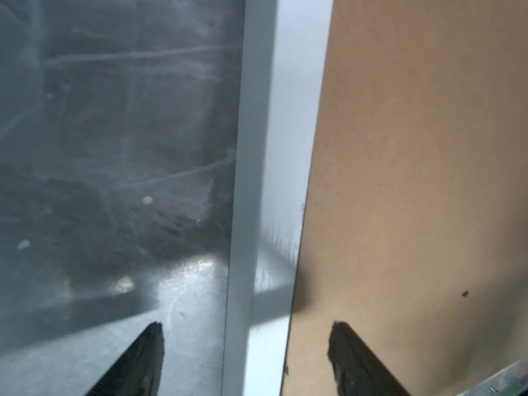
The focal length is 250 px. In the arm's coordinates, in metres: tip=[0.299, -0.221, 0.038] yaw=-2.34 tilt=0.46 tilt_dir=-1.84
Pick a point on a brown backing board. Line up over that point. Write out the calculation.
Brown backing board: pixel (452, 119)
Going straight down, the gripper lands at: (248, 338)
Error right in the picture ≈ 0.090 m
Error up in the picture ≈ 0.074 m
Picture right, in the arm's axes = (cos(yaw), sin(yaw)) = (cos(-2.34), sin(-2.34)) = (-0.696, -0.718)
Picture up, in the arm's axes = (-sin(yaw), cos(yaw)) = (0.718, -0.696)
Move = error right * picture right + error up * picture up = 0.090 * (-0.696, -0.718) + 0.074 * (0.718, -0.696) = (-0.010, -0.116) m
New position = tip + move = (0.299, -0.221) + (-0.010, -0.116) = (0.289, -0.337) m
Distance to move = sqrt((-0.010)^2 + (-0.116)^2) = 0.116 m
Lined up already (within 0.02 m)? 0.116 >= 0.02, so no
